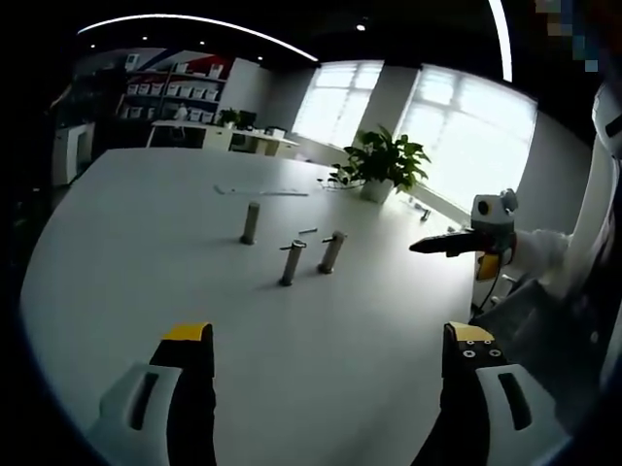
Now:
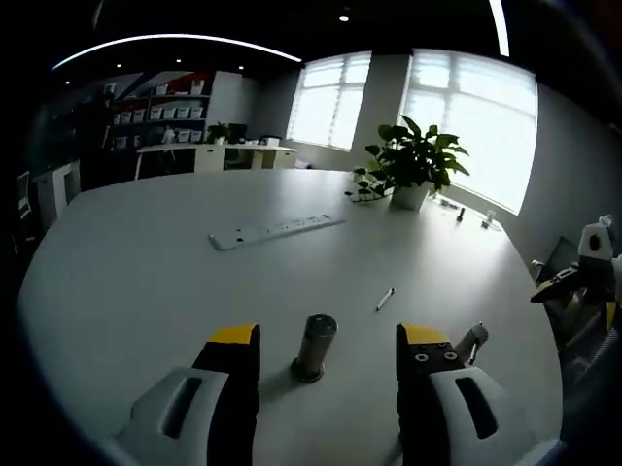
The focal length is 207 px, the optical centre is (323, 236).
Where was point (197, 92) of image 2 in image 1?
[215, 76]
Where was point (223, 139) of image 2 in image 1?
[232, 124]
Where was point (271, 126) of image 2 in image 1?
[279, 118]
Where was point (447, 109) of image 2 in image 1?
[445, 124]
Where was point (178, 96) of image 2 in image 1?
[196, 76]
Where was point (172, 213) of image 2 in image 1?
[190, 171]
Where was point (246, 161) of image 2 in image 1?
[250, 148]
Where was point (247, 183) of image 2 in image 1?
[245, 162]
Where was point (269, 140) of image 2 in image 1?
[275, 131]
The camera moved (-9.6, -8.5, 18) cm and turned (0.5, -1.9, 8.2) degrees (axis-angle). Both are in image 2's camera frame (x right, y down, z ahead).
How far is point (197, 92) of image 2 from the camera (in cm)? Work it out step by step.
In image 1: (215, 76)
Lens distortion: too large to triangulate
Estimated depth ~ 327.7 cm
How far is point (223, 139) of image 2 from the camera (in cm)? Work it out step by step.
In image 1: (232, 124)
Lens distortion: too large to triangulate
Estimated depth ~ 265.2 cm
